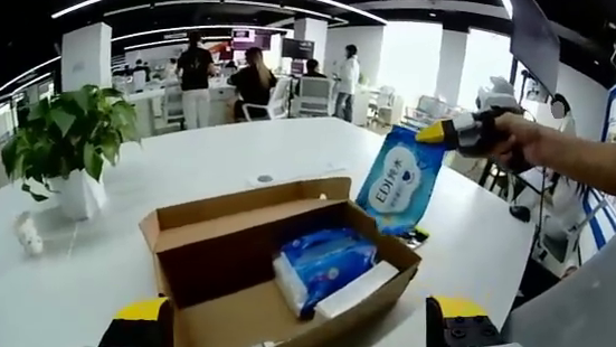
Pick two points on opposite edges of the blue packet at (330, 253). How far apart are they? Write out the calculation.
True span ≈ 13.2 cm
Endpoints: (282, 291), (357, 233)
Span in pixels = √((357 - 282)² + (291 - 233)²) = 95 px
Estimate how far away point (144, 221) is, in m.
0.257
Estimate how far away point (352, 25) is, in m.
4.780
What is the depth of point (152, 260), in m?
0.326
